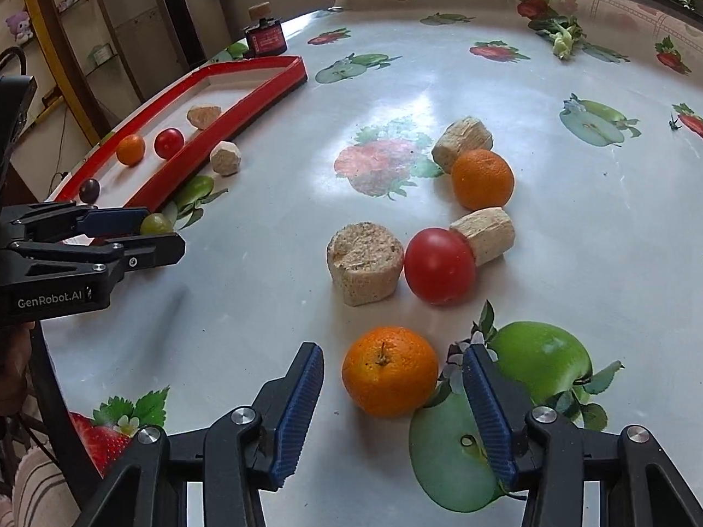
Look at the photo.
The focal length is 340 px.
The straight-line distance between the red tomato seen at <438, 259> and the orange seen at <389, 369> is 0.05 metres.
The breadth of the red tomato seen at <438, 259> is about 0.03 metres.
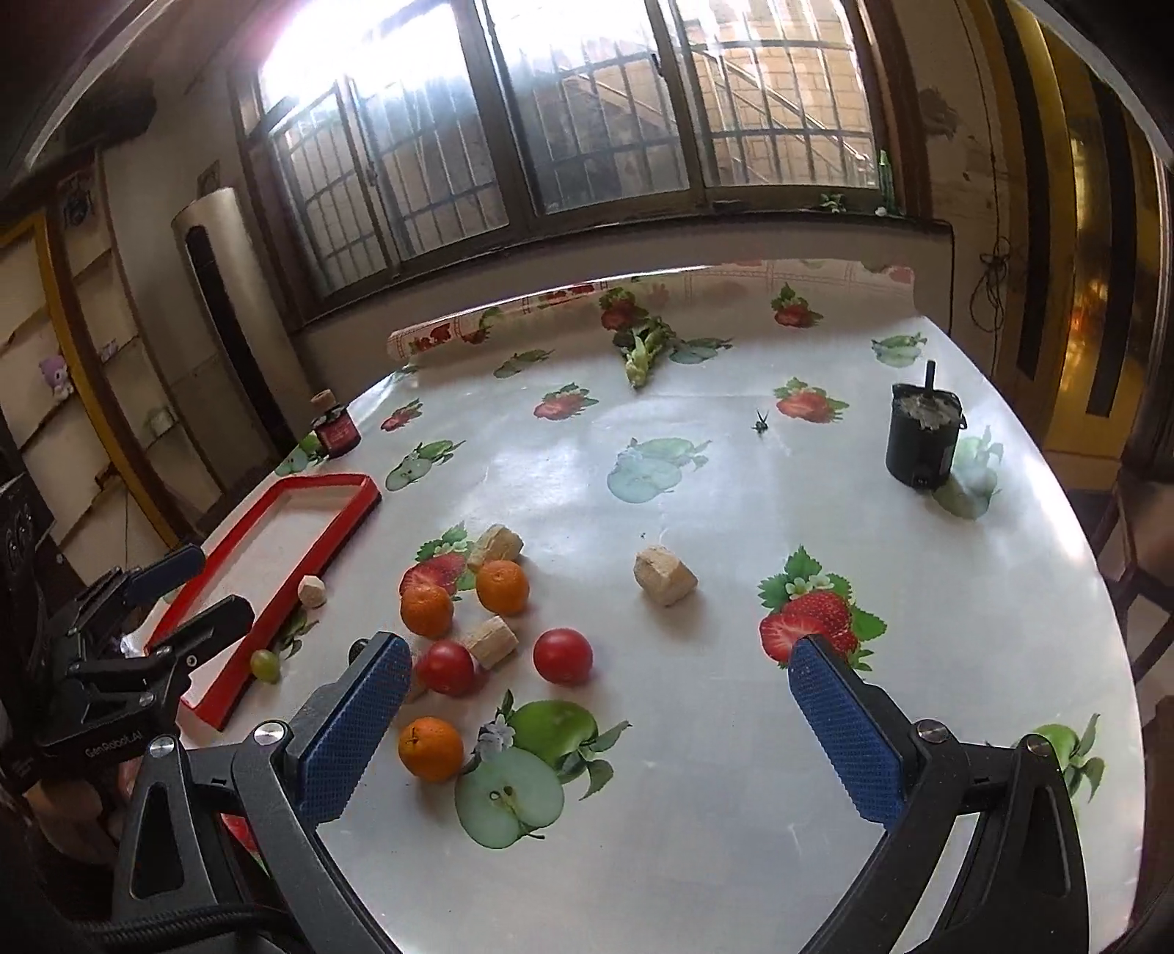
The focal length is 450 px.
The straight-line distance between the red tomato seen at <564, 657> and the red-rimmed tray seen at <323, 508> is 0.38 metres.
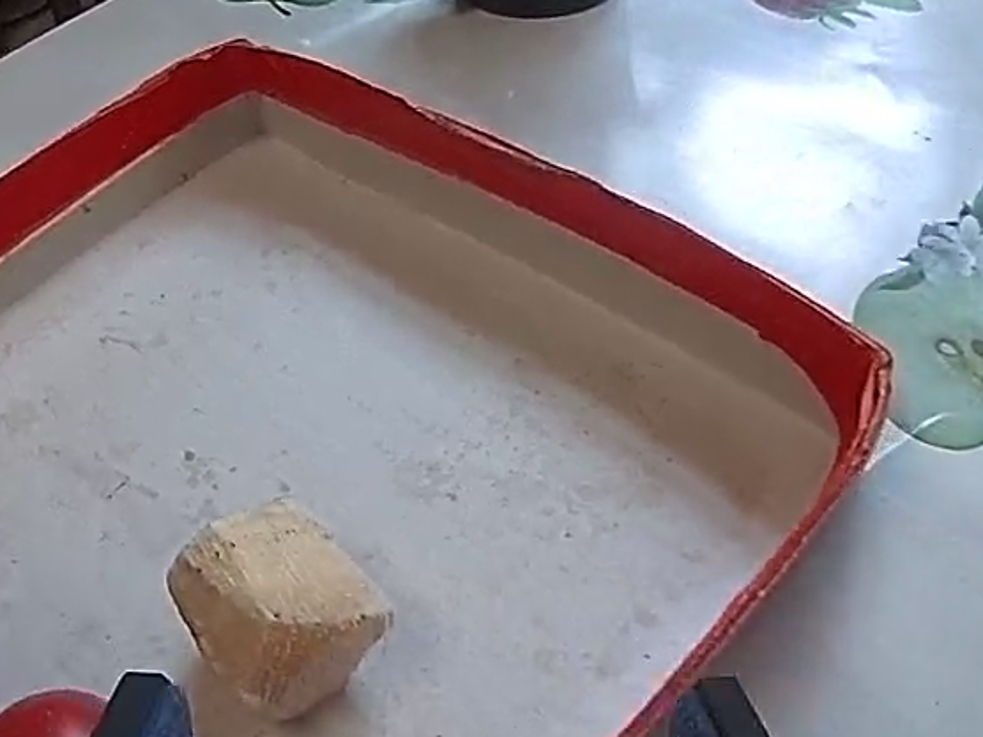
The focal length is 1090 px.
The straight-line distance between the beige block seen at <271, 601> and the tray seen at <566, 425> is 0.08 metres.
